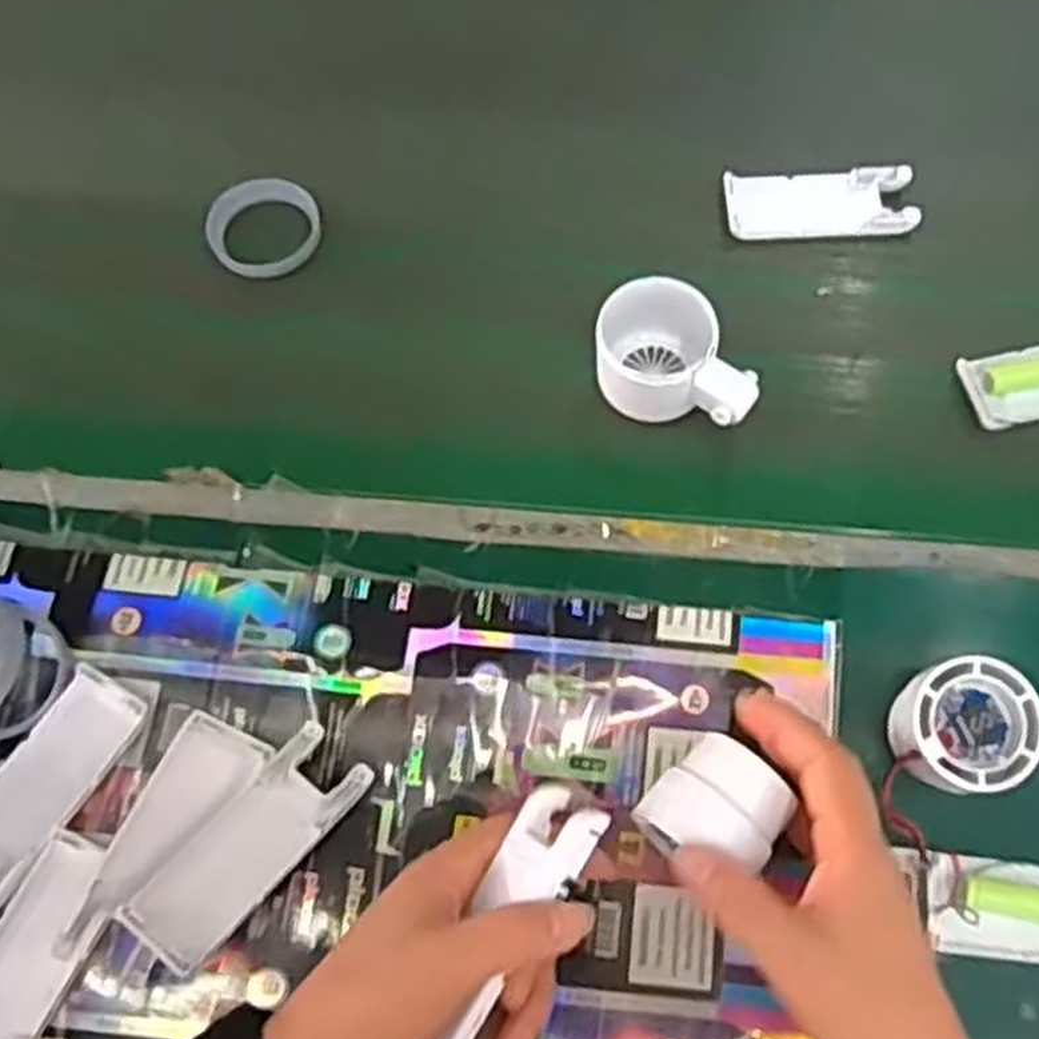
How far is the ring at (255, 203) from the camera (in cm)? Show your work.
Endpoints: (203, 230), (323, 230)
Physical size ~ 6.6 cm
Apparent size = 323 - 203 = 120 px
Focal length ~ 1050 px
Depth = focal length * physical size / apparent size = 1050 * 6.6 / 120 = 57.8 cm
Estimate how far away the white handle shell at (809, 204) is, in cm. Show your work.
Endpoints: (724, 217), (918, 206)
Physical size ~ 10.9 cm
Apparent size = sqrt((918 - 724)**2 + (217 - 206)**2) = 194 px
Depth = focal length * physical size / apparent size = 1050 * 10.9 / 194 = 59.0 cm
